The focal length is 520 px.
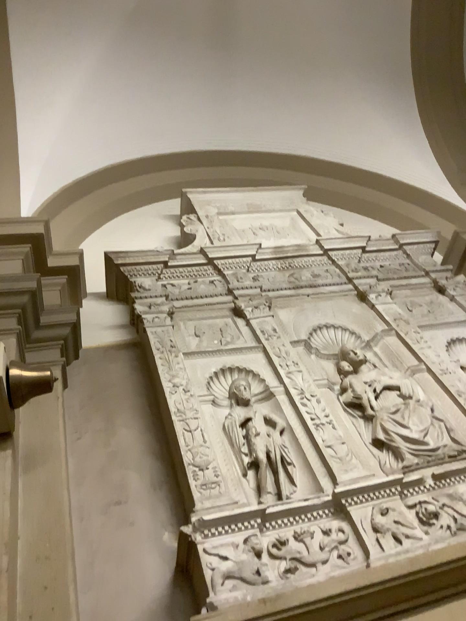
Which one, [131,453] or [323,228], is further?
[323,228]

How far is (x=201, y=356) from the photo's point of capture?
2.59 metres

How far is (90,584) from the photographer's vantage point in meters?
1.79

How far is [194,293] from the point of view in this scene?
119 inches

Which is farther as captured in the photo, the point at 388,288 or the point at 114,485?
the point at 388,288

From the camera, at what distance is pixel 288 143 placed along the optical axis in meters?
4.62

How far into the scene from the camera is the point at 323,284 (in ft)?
10.6

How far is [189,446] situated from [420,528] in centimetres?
90

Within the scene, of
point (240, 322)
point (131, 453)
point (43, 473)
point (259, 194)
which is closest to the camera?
point (43, 473)

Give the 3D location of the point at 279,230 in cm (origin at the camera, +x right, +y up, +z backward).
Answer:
(33, 57, -372)

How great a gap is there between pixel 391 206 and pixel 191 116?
1.86 metres

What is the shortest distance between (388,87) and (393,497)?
360 cm

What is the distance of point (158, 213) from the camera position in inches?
163

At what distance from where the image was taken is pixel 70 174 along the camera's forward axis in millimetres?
3695

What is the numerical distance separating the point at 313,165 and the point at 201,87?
1.17 metres

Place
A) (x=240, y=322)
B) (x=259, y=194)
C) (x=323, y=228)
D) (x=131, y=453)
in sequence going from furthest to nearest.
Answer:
(x=259, y=194)
(x=323, y=228)
(x=240, y=322)
(x=131, y=453)

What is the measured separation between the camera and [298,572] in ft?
5.54

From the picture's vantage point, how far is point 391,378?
2574 millimetres

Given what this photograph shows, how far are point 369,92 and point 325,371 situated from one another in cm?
289

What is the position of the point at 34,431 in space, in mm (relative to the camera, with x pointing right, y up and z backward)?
(-793, -487, -2059)

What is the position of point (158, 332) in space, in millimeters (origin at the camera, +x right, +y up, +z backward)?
(-387, -118, -2639)

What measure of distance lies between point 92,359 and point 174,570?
3.99 feet

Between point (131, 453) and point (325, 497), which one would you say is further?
point (131, 453)
